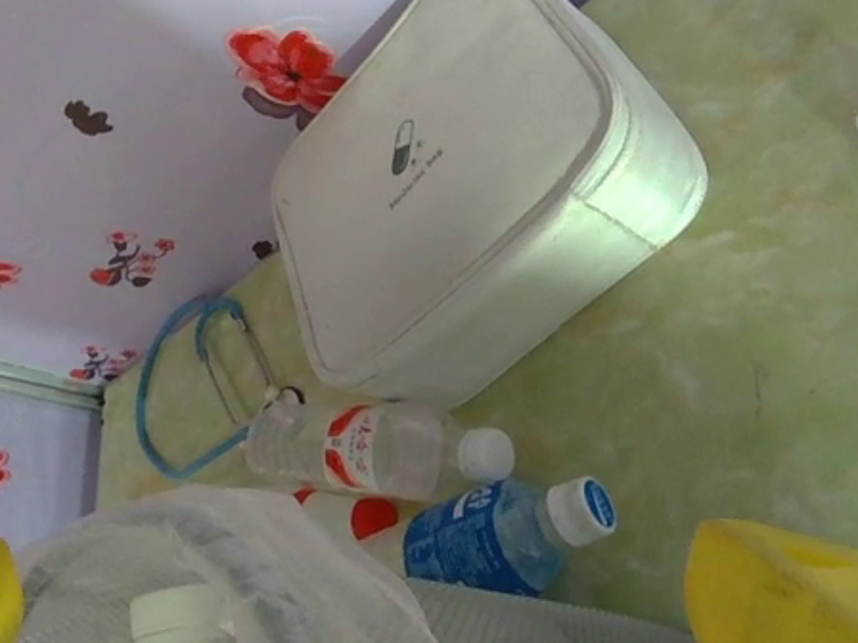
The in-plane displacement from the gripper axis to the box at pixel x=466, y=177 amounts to 7.3 cm right and 5.9 cm down.
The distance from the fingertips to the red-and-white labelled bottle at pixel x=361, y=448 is 38.8 cm.
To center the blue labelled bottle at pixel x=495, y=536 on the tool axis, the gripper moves 7.9 cm right and 21.0 cm down.
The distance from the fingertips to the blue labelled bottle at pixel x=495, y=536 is 31.5 cm.
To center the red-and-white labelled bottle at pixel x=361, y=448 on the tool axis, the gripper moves 1.3 cm right and 22.7 cm down.
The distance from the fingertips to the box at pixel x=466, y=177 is 36.1 cm.
